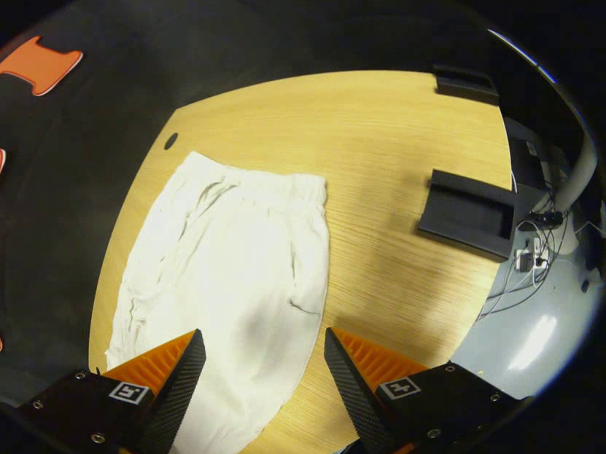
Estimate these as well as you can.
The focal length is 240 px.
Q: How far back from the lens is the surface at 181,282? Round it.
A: The camera is separated from the surface at 181,282 by 0.25 meters.
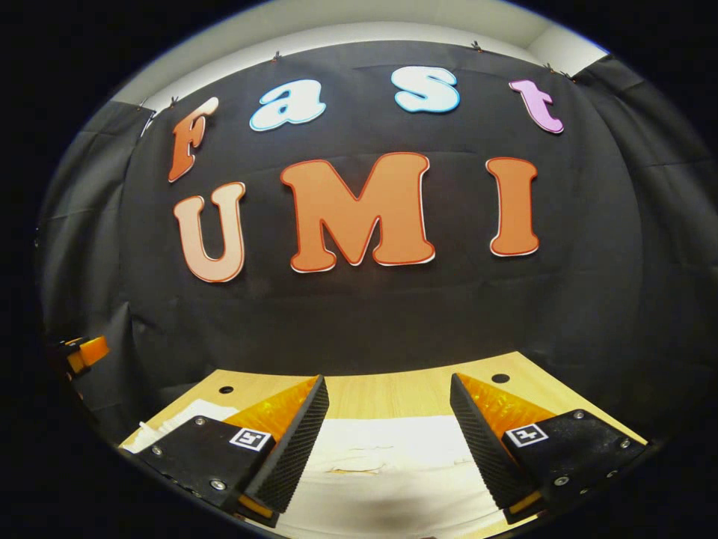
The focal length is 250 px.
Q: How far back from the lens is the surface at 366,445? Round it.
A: The camera is separated from the surface at 366,445 by 0.34 meters.
